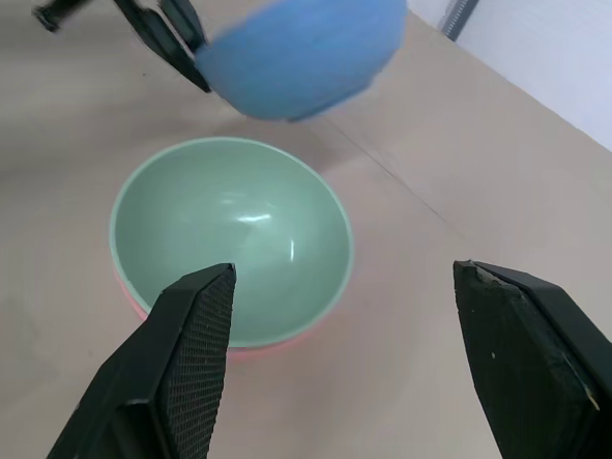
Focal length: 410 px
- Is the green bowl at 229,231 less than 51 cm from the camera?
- yes
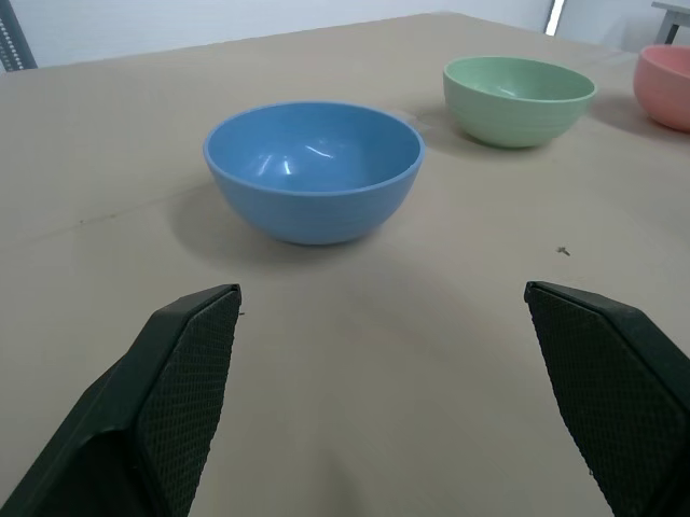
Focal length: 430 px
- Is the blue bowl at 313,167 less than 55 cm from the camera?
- yes
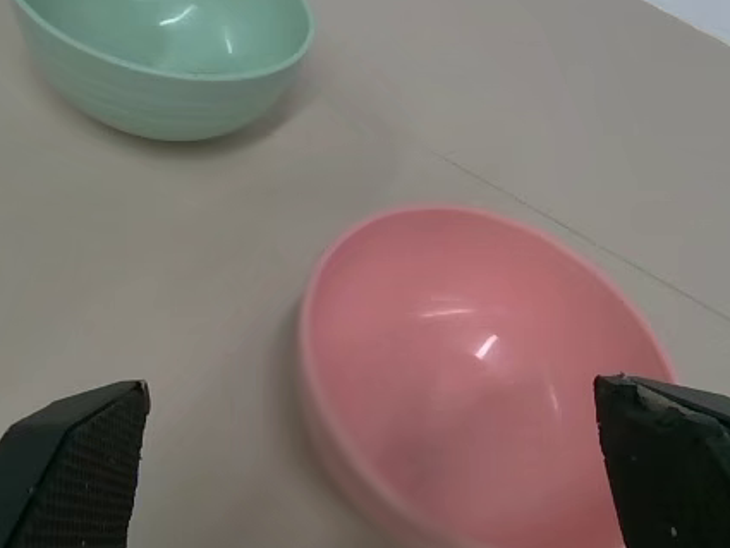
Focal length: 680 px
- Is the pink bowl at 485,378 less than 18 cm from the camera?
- no
